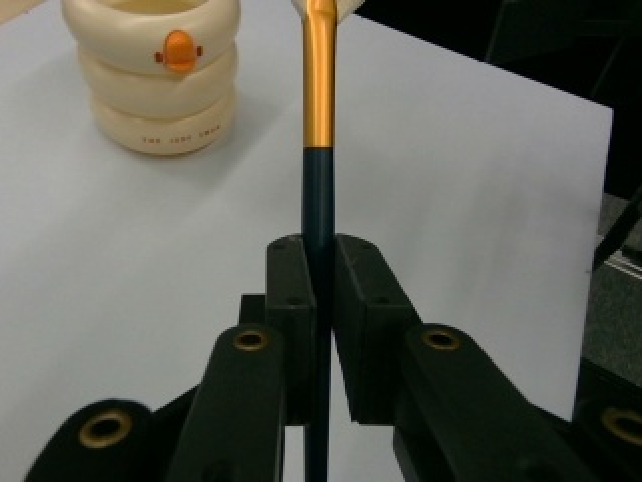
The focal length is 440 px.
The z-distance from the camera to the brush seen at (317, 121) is 9 centimeters.
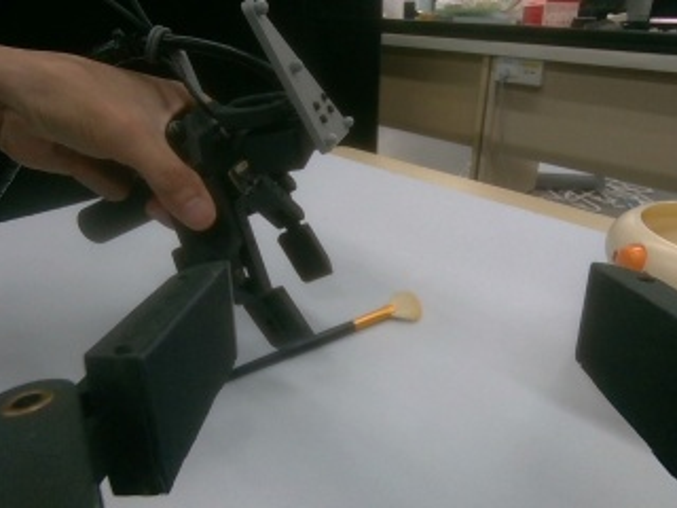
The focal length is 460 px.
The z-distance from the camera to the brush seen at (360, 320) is 32 centimeters.
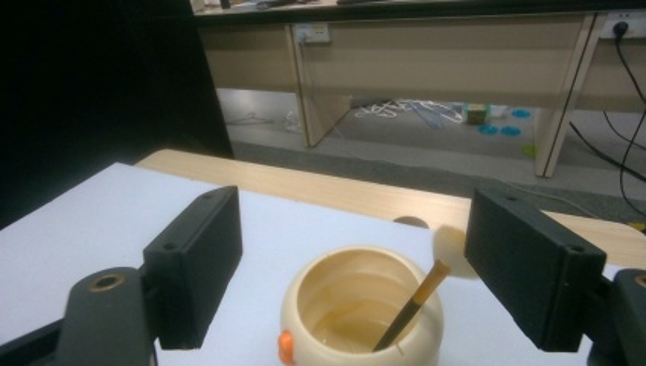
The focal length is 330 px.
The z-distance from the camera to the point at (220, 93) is 285 centimeters.
